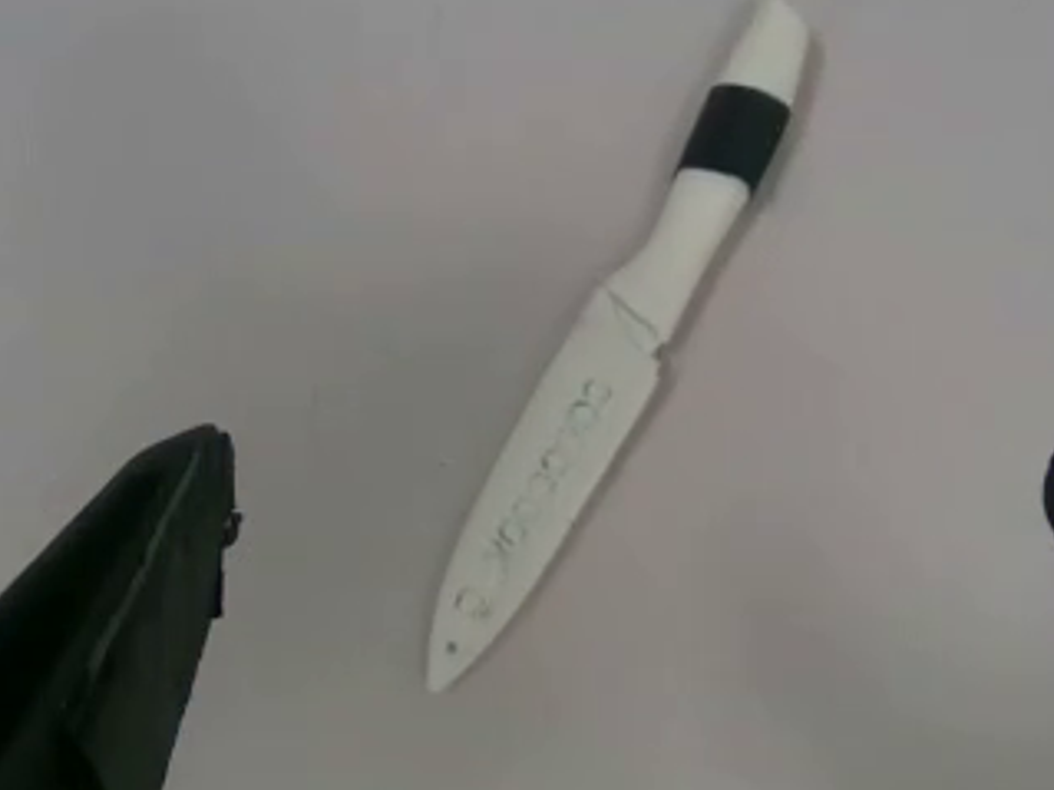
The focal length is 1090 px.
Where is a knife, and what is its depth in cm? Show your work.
Pixel: (596, 385)
Edge pixels: (426, 679), (805, 31)
Size in the image = √((805 − 426)² + (679 − 31)²) = 751 px
True size ≈ 21.4 cm
Depth = focal length × true size / size in the image = 1090 × 21.4 / 751 = 31.1 cm
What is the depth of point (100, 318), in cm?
31.7
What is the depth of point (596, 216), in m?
0.313
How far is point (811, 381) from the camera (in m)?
0.299
